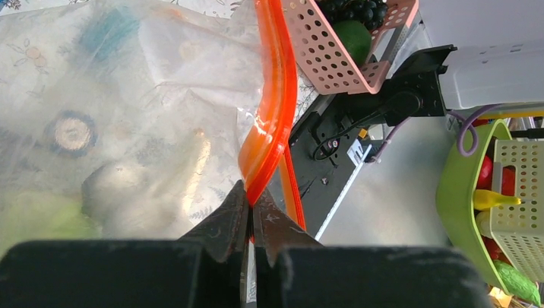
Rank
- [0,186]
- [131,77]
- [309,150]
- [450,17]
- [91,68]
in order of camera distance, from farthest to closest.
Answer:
[450,17] > [309,150] > [131,77] > [91,68] > [0,186]

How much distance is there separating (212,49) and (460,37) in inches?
22.27

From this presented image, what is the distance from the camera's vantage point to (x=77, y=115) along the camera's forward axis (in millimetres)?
269

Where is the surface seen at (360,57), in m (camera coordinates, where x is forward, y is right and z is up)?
(0.437, 0.117, 0.128)

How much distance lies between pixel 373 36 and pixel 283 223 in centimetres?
46.7

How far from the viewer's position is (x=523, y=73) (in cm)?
33.0

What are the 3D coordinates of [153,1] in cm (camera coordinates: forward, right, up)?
(31.3, -11.7, 15.2)

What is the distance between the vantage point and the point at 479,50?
369 millimetres

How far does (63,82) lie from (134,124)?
68mm

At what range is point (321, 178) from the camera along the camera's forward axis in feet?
1.522

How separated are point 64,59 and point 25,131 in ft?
0.220

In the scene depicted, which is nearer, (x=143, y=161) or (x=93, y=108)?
(x=93, y=108)

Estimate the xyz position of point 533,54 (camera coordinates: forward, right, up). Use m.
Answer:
(0.320, 0.250, 0.095)

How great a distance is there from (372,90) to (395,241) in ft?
1.032

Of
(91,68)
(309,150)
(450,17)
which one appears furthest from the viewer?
(450,17)

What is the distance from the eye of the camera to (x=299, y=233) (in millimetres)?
89

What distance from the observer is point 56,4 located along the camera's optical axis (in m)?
0.259

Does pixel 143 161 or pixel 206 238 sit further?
pixel 143 161

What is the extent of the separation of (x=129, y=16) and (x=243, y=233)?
28.7 cm

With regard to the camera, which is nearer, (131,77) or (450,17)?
(131,77)

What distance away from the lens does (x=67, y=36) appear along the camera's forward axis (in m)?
0.264

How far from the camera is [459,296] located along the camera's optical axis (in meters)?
0.032

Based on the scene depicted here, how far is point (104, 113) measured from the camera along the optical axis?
0.931 ft
